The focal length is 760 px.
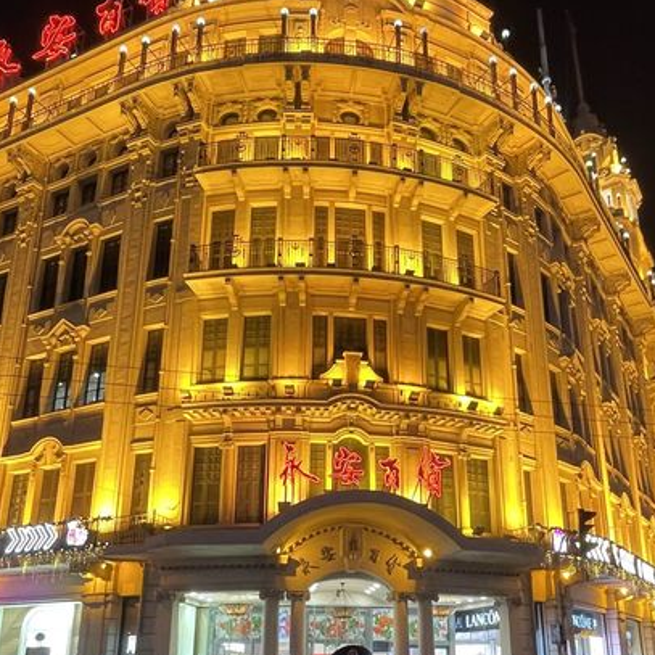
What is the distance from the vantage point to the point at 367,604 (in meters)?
20.1

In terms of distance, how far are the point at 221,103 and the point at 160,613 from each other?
16.1 metres

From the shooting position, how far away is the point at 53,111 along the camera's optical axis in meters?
28.2

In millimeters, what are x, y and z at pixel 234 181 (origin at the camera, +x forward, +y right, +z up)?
(23196, -2751, 4296)

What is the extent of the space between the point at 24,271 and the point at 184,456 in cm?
1002

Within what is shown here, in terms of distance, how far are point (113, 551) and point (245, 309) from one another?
24.6ft

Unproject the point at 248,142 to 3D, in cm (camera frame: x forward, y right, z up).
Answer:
(2432, -242, 568)

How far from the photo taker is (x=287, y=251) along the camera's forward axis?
73.3ft

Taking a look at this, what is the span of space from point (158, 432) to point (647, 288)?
93.8 feet

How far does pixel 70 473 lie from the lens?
2154 cm

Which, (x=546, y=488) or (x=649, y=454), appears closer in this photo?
(x=546, y=488)

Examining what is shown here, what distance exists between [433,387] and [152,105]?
13374 mm

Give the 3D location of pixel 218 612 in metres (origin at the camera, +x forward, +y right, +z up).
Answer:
(20.21, -2.97, -7.73)

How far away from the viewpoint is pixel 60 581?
2015cm

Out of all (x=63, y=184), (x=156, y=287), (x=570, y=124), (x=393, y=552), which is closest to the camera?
(x=393, y=552)

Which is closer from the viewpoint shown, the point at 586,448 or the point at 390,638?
the point at 390,638

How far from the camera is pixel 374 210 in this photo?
23.6m

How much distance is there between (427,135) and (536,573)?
14.4 metres

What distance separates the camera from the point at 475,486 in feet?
68.5

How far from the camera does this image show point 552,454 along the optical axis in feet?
72.9

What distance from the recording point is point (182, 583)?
1863 centimetres

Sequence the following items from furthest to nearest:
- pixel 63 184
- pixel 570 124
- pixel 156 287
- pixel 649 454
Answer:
pixel 570 124 > pixel 649 454 > pixel 63 184 > pixel 156 287

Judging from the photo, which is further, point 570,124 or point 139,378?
point 570,124
